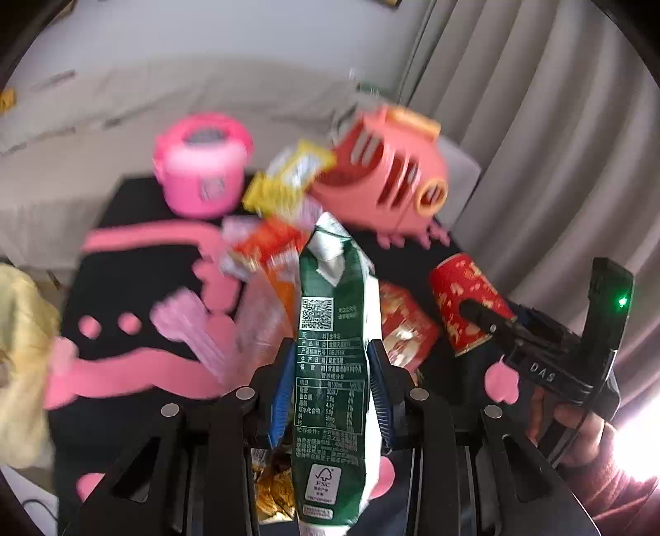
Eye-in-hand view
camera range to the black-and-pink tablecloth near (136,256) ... 21.6 cm.
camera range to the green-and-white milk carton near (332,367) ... 11.0 cm.
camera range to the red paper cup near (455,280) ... 22.6 cm.
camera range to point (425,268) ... 35.5 cm.
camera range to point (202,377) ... 17.1 cm.
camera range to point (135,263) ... 20.9 cm.
